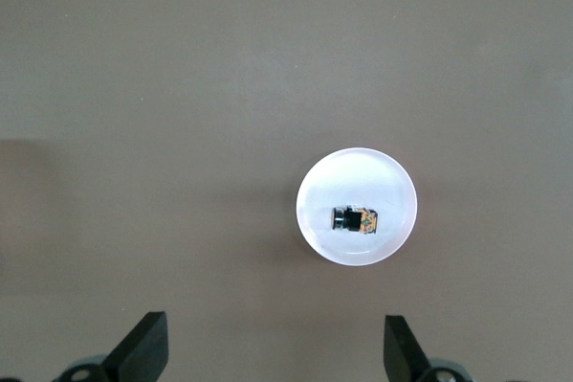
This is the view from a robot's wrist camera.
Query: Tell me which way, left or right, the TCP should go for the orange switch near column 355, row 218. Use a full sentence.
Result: With respect to the fingers, the orange switch near column 355, row 218 is located on the right.
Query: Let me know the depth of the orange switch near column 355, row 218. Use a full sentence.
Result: The orange switch near column 355, row 218 is at a depth of 57.6 centimeters.
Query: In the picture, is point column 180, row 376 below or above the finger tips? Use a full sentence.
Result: In the picture, point column 180, row 376 is below the finger tips.
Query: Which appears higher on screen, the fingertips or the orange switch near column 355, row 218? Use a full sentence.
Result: In the photo, the orange switch near column 355, row 218 appears higher than the fingertips.
